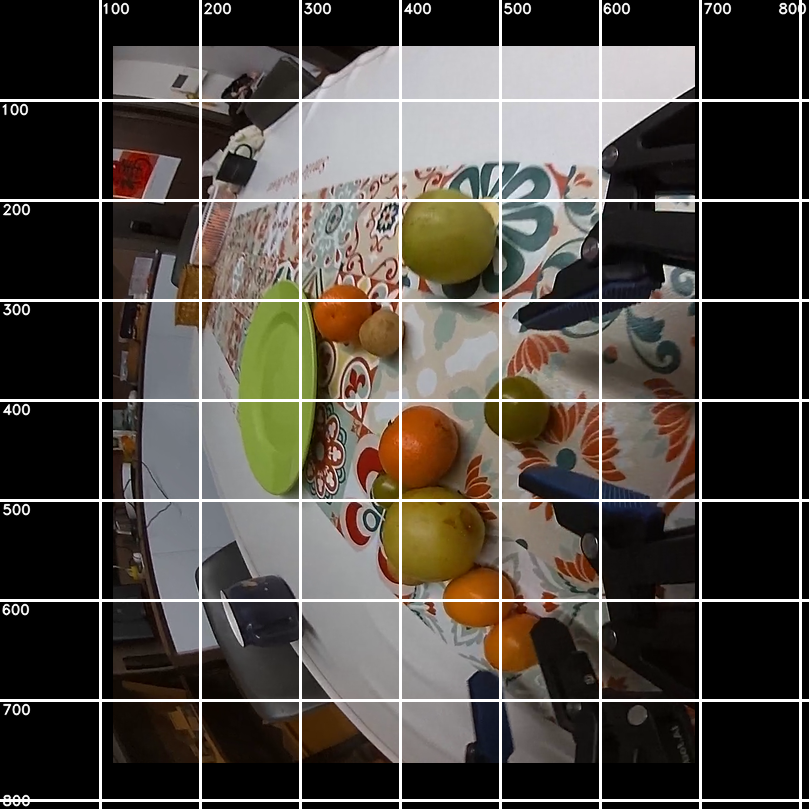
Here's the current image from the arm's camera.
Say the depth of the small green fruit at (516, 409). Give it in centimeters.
12.8 centimeters.
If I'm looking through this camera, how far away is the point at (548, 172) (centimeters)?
13.3 centimeters.
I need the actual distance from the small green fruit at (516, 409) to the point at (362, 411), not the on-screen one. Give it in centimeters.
13.3 centimeters.
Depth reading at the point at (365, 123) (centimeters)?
26.9 centimeters.
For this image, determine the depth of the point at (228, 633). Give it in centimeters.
42.5 centimeters.
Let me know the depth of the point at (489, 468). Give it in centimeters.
16.1 centimeters.
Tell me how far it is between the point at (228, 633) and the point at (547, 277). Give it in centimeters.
66.8 centimeters.
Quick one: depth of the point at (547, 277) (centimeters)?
13.9 centimeters.
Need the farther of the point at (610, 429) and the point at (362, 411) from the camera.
The point at (362, 411).
